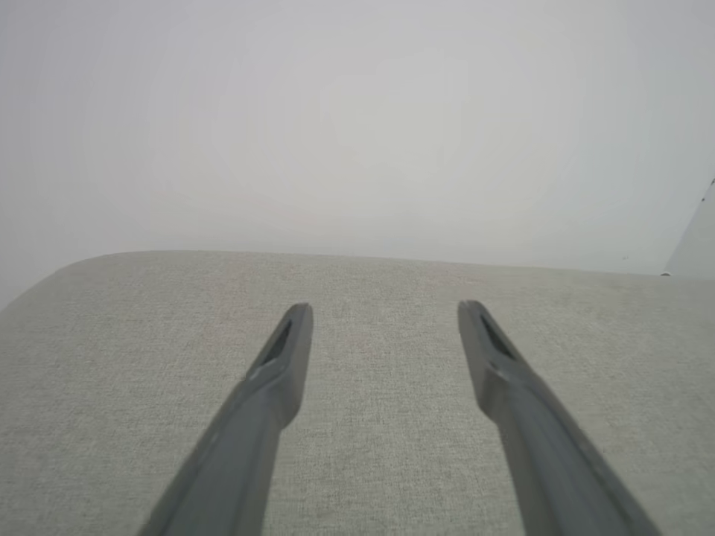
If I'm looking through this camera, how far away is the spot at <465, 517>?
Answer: 19.1 cm
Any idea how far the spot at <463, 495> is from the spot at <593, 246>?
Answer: 62.0 cm
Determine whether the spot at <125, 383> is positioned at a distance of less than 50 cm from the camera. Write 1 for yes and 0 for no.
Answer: 1
